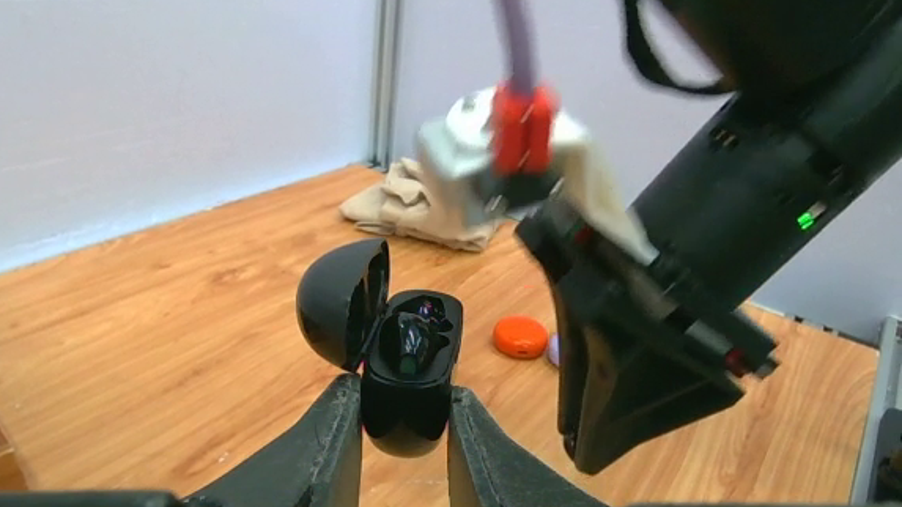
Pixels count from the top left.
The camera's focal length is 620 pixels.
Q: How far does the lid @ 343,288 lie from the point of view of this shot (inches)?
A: The depth is 5.3in.
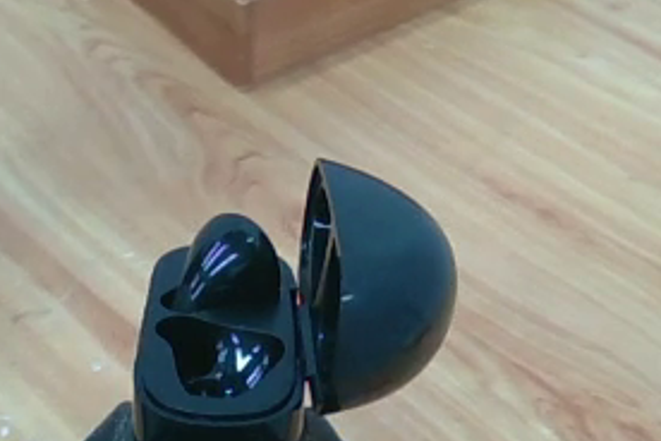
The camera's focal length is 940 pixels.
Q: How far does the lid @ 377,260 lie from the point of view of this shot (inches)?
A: The depth is 4.2in.
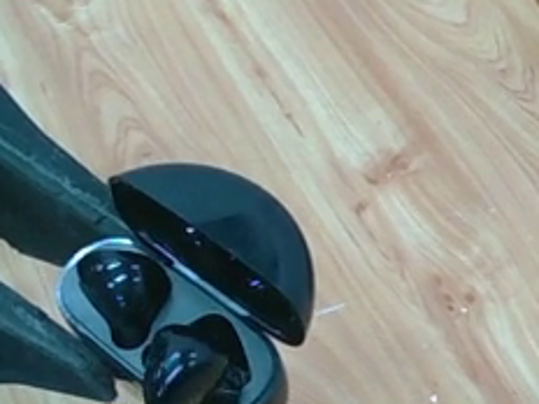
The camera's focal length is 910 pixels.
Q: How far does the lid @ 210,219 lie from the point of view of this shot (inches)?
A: The depth is 6.1in.
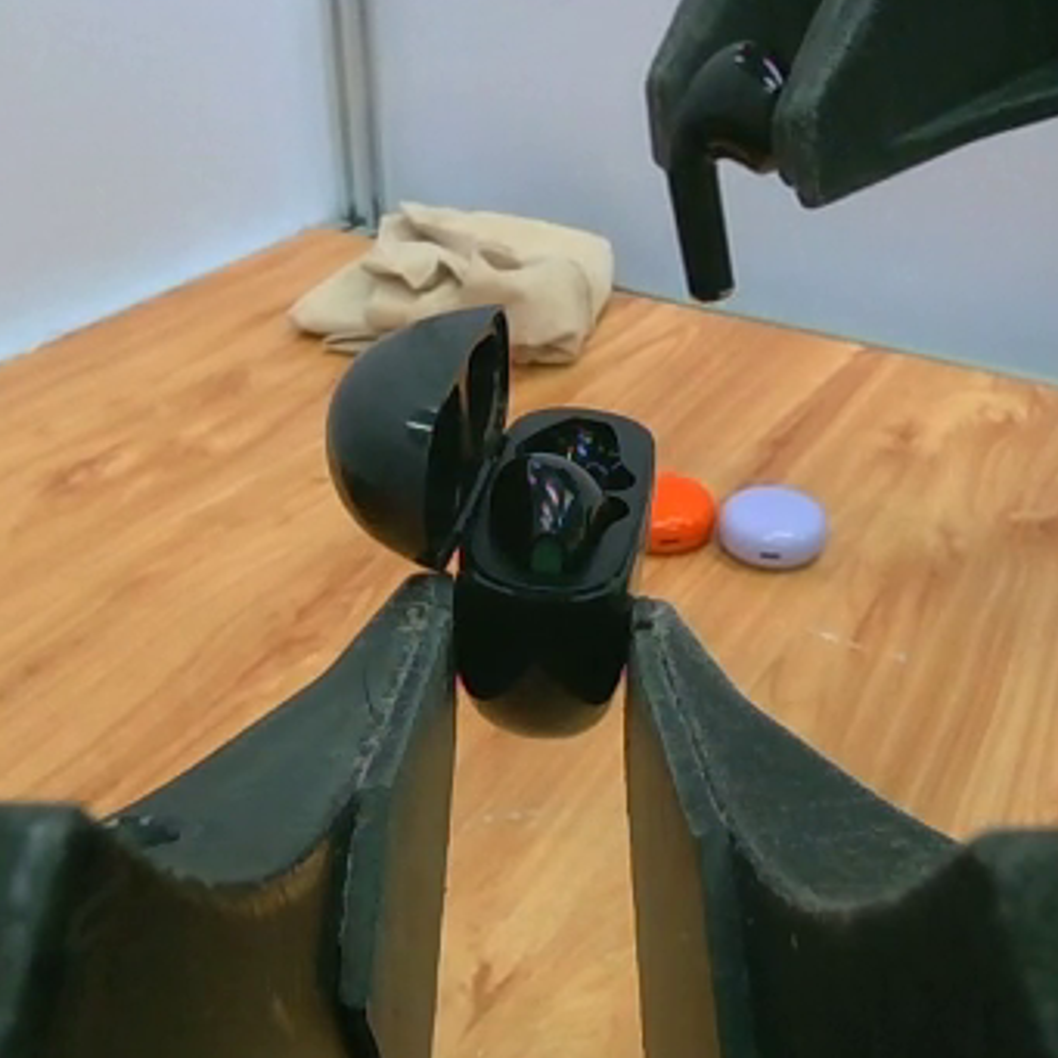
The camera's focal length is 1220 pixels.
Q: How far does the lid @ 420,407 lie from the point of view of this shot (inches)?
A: The depth is 5.3in.
